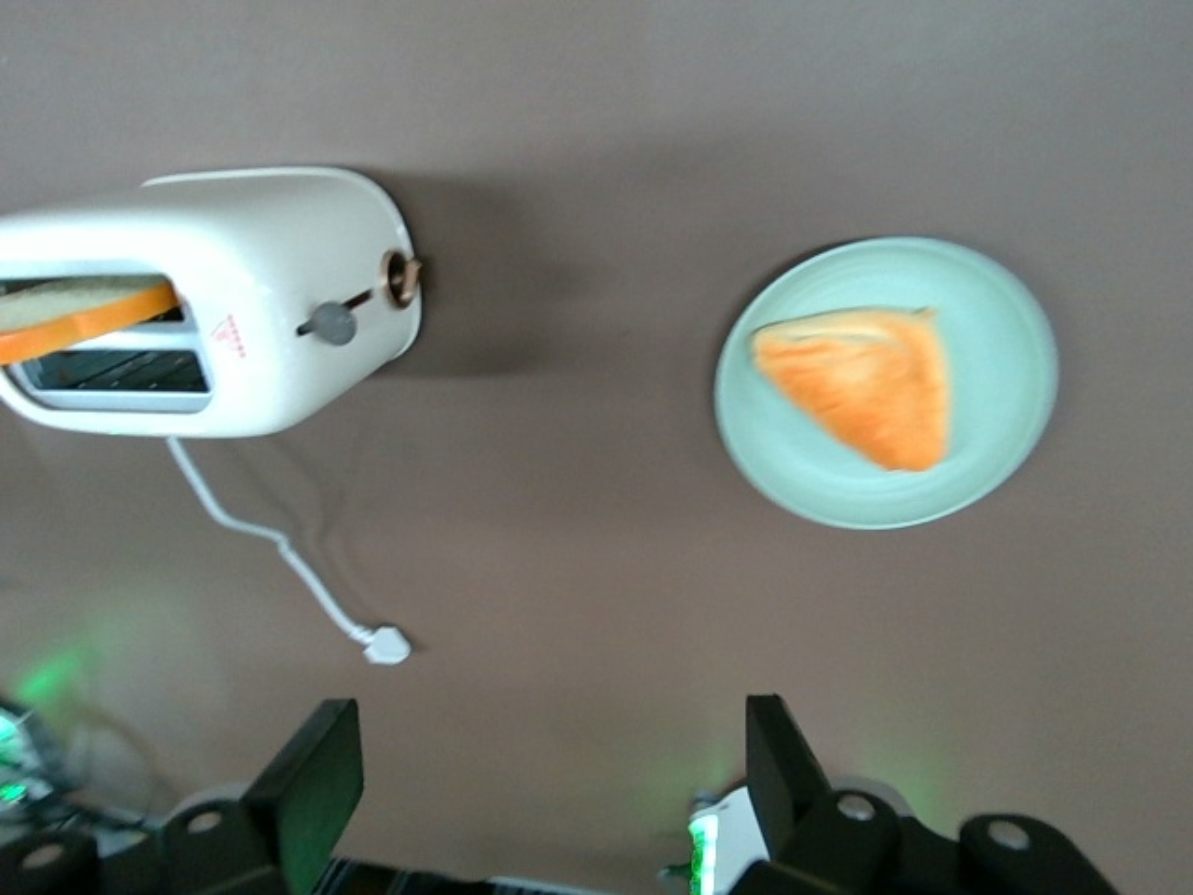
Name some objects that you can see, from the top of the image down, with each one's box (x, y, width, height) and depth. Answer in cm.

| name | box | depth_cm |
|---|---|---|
| white toaster | [0, 168, 421, 270] | 38.1 |
| light green plate | [714, 237, 343, 293] | 43.5 |
| bread slice | [0, 276, 177, 88] | 34.4 |
| bread slice | [751, 308, 200, 164] | 42.7 |

